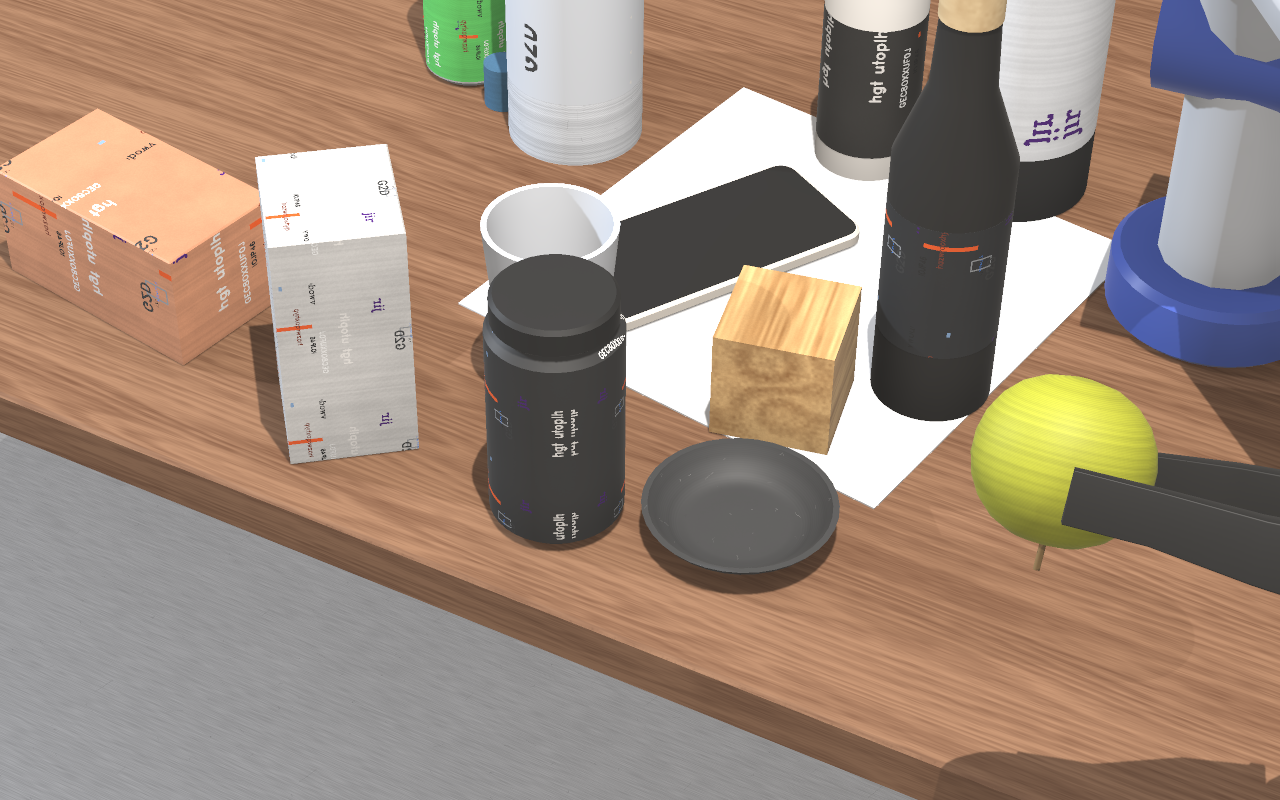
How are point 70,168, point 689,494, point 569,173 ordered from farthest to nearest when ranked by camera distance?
point 569,173 > point 70,168 > point 689,494

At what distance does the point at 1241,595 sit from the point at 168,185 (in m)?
0.564

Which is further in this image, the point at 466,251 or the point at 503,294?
the point at 466,251

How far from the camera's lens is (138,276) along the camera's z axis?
124.3 centimetres

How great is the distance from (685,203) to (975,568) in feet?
0.990

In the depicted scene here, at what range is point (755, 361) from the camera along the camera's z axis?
1.189 metres

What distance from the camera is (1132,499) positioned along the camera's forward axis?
835 millimetres

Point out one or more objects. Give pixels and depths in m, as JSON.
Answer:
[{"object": "bowl", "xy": [740, 506], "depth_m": 1.180}, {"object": "box", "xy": [339, 302], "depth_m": 1.148}]

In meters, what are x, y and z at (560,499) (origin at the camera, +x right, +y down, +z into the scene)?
(-0.036, 0.045, 1.139)

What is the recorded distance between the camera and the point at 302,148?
4.620 ft

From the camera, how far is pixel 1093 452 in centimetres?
84.6

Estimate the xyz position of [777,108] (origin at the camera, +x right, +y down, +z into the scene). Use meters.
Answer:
(0.079, -0.168, 1.443)

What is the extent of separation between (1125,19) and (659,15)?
0.283 m

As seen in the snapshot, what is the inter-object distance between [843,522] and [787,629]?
7.6cm

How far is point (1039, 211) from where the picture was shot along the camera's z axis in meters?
1.358

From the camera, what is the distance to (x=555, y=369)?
1.091 metres

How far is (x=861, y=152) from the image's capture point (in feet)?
4.517

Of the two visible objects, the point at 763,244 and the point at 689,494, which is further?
the point at 763,244
